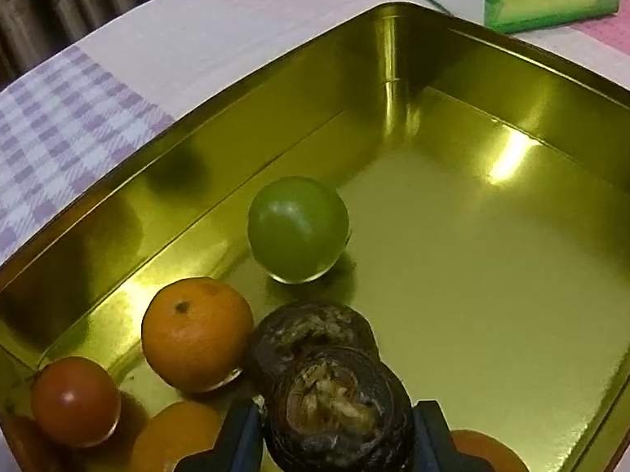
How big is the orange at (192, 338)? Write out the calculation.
Physical size ≈ 3.7 cm
Edge pixels: (179, 388), (210, 278)
Apparent size = √((210 - 179)² + (388 - 278)²) = 114 px
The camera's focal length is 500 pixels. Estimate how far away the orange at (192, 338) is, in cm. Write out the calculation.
Depth = focal length · physical size / apparent size = 500 · 3.7 / 114 = 16.2 cm
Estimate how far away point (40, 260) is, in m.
0.157
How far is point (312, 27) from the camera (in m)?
0.301
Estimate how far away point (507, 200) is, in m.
0.200
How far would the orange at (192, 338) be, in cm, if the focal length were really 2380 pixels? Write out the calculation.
Depth = focal length · physical size / apparent size = 2380 · 3.7 / 114 = 77.2 cm
